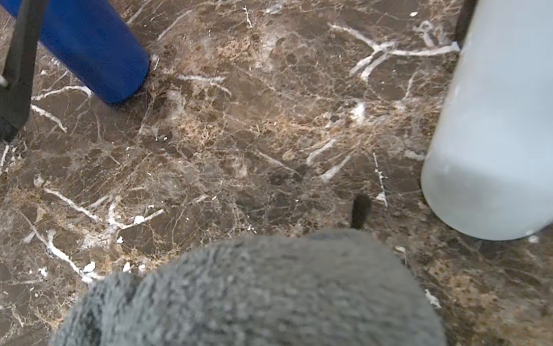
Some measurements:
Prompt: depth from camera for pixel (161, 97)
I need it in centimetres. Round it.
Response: 30

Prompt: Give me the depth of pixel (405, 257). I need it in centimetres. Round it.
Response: 22

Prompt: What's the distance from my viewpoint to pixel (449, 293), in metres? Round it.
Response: 0.21

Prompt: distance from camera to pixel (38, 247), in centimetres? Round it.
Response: 28

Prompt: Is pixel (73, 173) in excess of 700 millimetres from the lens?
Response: Nope.

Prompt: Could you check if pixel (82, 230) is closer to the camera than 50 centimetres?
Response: Yep.

